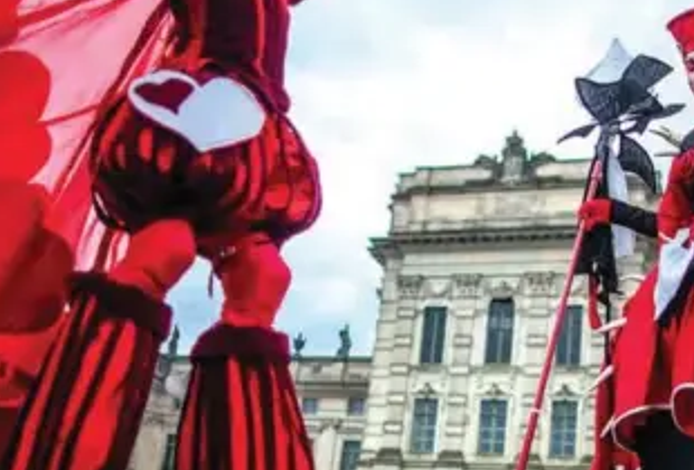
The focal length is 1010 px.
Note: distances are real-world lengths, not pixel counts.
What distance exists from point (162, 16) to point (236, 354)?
1.23 m

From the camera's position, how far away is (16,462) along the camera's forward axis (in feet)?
8.34

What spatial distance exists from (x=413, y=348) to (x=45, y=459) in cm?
2689

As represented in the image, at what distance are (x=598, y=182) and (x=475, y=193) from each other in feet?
83.4

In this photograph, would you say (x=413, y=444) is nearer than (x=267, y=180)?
No

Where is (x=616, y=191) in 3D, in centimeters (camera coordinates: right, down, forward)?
(114, -18, 419)

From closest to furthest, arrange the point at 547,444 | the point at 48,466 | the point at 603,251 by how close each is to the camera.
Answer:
the point at 48,466
the point at 603,251
the point at 547,444

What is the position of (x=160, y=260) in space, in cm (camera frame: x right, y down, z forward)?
(-51, 7, 284)

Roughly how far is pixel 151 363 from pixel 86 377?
0.19 meters

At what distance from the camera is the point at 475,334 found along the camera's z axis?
28.6 meters

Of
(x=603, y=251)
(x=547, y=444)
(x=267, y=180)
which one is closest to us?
(x=267, y=180)

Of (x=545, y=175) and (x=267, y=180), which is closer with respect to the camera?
(x=267, y=180)

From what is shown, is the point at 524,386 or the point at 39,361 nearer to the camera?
the point at 39,361

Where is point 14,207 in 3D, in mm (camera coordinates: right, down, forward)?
(-967, -78, 3041)

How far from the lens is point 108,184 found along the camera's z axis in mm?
2908

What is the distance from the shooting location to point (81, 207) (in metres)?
3.20

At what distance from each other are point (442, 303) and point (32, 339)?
26447mm

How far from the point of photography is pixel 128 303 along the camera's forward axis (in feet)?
9.04

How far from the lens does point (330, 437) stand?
3438 centimetres

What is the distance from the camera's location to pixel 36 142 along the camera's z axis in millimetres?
3164

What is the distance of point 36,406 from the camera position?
262 centimetres

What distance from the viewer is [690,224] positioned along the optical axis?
379cm

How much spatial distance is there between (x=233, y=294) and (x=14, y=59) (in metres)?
0.95
